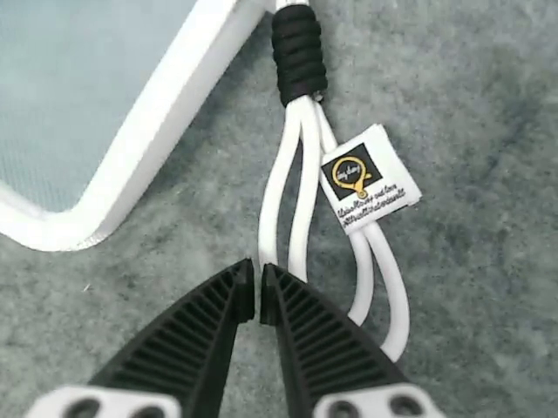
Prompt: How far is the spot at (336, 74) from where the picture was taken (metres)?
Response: Approximately 0.157 metres.

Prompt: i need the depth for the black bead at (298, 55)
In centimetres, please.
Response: Approximately 15.2 centimetres.

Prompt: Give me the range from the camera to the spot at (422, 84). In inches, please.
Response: Approximately 6.1 inches.

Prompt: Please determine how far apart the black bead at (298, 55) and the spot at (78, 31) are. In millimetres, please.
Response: Approximately 90 millimetres.

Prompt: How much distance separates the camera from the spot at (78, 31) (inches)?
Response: Approximately 6.2 inches.

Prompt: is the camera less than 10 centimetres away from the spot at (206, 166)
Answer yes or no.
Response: No.

